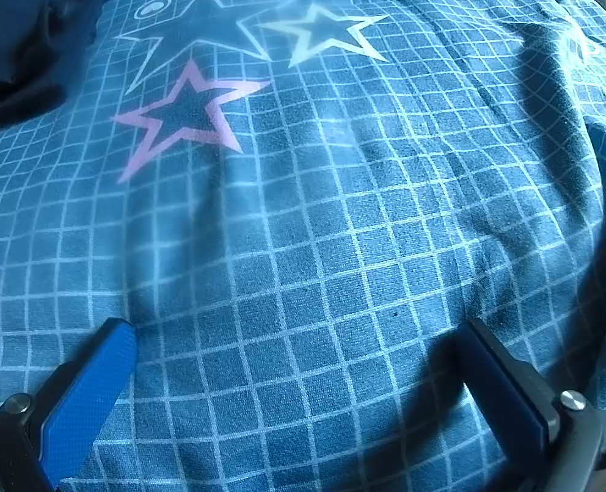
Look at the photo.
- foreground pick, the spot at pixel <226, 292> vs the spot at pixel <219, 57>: the spot at pixel <226, 292>
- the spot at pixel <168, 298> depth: 4.4 inches
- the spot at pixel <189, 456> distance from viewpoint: 3.6 inches
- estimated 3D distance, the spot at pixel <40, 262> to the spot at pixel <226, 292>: 2.9 inches
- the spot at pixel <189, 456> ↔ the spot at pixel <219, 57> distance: 6.8 inches
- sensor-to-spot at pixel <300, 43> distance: 6.9 inches
